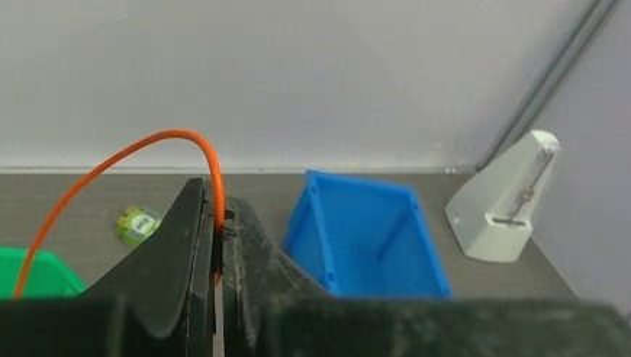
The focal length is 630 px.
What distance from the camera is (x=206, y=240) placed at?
0.109 metres

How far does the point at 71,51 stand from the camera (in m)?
0.715

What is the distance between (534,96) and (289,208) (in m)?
0.479

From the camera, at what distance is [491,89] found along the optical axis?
41.87 inches

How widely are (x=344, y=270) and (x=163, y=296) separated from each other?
79.1cm

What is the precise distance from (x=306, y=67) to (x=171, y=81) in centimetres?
19.3

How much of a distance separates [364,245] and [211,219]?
79.2 centimetres

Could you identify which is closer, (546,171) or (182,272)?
(182,272)

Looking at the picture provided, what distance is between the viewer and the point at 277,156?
0.984 m

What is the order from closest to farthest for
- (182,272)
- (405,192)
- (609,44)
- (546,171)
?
(182,272) < (405,192) < (546,171) < (609,44)

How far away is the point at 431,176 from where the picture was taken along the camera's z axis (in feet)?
3.637

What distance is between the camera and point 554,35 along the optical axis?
3.378 feet

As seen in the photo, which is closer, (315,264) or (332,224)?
(315,264)

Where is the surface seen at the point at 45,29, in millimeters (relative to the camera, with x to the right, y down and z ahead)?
(-313, -172, 684)

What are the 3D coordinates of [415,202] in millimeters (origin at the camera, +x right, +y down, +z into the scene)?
(127, 30, 846)

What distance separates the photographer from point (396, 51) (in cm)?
92.2

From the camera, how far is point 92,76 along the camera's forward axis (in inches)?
29.58

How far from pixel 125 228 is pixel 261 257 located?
0.700 metres

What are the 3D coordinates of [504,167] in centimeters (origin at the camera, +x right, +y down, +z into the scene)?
(26.9, -1.8, 95.1)

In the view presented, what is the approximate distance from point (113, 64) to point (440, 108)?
0.542m

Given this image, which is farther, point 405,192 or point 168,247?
point 405,192

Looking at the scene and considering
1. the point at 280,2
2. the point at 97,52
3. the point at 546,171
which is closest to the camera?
the point at 97,52

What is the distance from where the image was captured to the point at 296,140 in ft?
3.187
